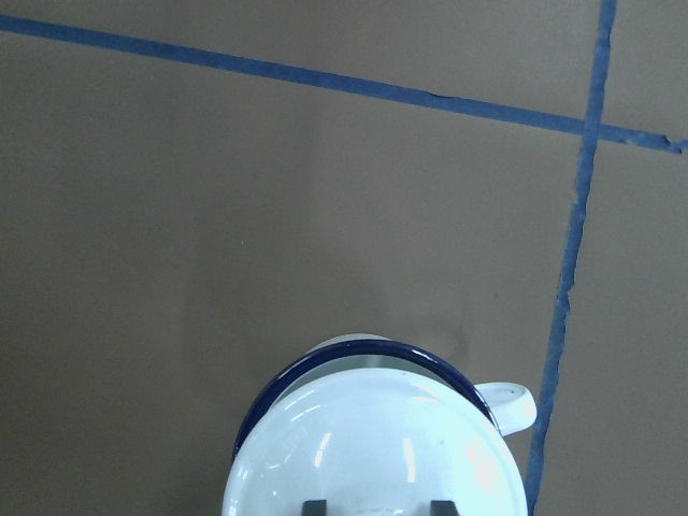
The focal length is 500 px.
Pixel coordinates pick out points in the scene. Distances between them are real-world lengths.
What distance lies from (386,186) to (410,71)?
73mm

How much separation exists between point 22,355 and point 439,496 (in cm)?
26.8

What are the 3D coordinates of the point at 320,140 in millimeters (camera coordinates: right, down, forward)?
(-14, -73, 305)

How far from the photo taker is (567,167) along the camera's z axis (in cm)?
30.7

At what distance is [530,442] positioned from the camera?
0.987ft

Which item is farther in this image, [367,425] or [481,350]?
[481,350]

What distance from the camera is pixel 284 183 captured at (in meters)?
0.304

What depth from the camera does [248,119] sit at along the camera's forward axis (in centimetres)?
30.5

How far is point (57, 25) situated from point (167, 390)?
0.767 feet

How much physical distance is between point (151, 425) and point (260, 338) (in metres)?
0.083

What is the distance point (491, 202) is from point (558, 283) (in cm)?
6.4

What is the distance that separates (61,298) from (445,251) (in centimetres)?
23.3

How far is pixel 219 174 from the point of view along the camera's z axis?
304mm

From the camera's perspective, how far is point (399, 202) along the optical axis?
0.999ft

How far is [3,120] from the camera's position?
303 millimetres

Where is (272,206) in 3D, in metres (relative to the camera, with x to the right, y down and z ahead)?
(-0.043, -0.032, 0.303)

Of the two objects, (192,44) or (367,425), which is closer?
(367,425)

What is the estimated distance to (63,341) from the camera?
11.74 inches

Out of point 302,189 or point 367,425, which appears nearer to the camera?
point 367,425

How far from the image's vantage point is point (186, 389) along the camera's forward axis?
29.9 centimetres

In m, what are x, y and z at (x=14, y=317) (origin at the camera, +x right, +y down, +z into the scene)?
(-0.198, 0.035, 0.298)
